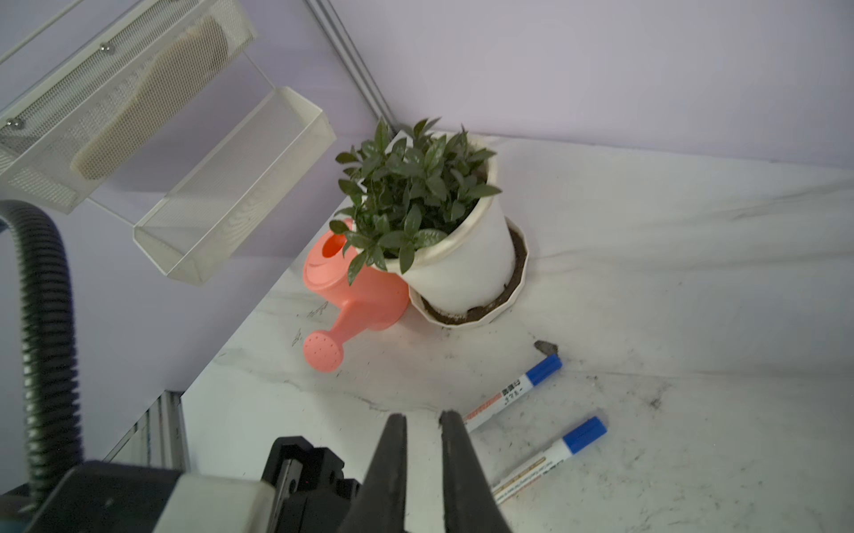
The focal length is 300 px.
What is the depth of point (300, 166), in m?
0.500
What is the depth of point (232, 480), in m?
0.076
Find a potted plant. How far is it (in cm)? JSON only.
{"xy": [431, 234], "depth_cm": 22.7}
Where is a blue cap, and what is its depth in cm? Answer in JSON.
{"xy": [591, 430], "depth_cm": 24.8}
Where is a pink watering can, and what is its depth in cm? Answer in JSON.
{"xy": [372, 302], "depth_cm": 37.5}
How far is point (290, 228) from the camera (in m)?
0.660
